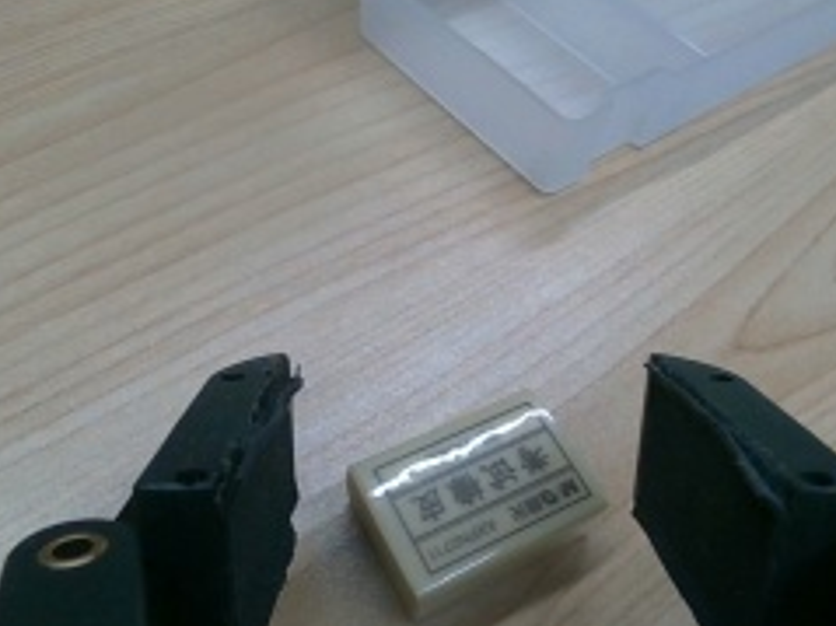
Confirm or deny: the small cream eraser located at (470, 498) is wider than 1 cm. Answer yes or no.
Yes.

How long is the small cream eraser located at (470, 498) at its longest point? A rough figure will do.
3 cm.

